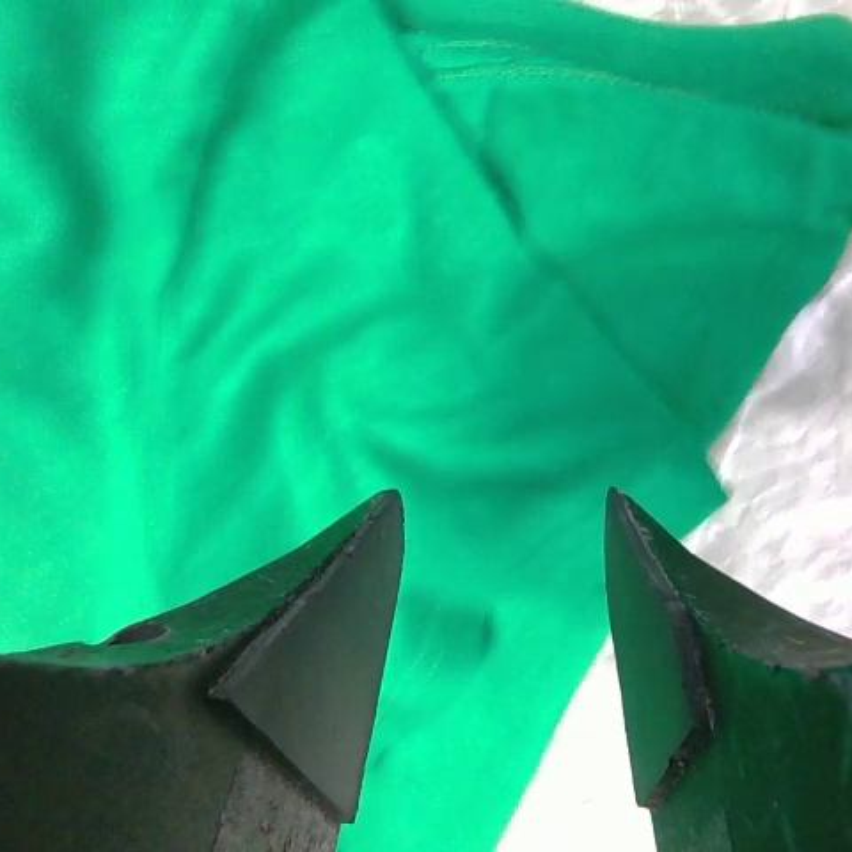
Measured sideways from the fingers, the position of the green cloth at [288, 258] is 5.4 centimetres left.
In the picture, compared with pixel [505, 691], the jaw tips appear higher.
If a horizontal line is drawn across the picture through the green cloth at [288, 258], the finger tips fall below it.
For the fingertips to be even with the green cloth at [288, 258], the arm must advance 6.0 centimetres.
